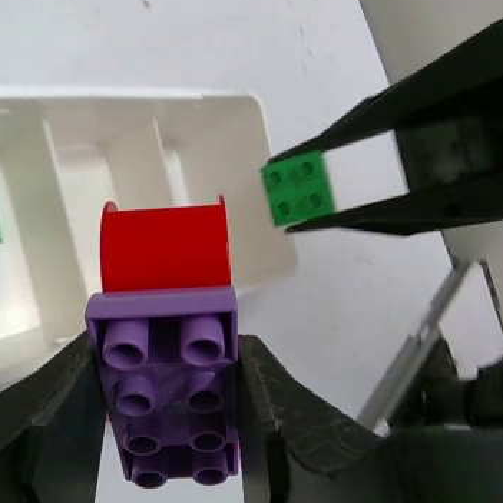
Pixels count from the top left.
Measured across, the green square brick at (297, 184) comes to 3.0 cm.
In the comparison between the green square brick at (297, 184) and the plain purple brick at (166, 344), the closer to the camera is the plain purple brick.
